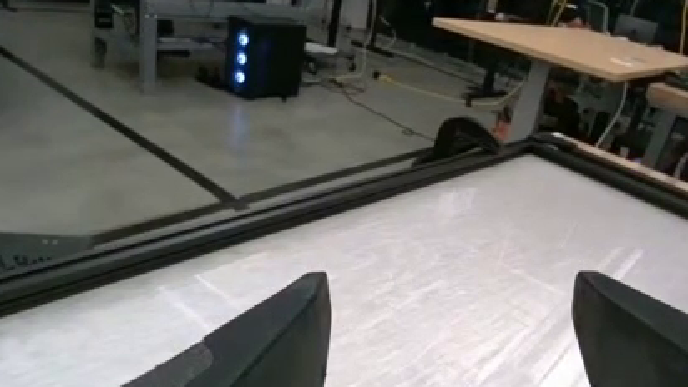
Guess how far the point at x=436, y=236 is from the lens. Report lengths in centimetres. The point at x=436, y=236 sits about 51.1 centimetres away.
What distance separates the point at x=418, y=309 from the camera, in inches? About 15.6 inches.
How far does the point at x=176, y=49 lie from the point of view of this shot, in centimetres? Around 304.6 centimetres.
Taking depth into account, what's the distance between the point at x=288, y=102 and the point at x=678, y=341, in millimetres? About 3206 millimetres.
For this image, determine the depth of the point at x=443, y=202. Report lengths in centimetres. It's roughly 58.3 centimetres from the lens.
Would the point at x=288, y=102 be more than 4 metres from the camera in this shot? no
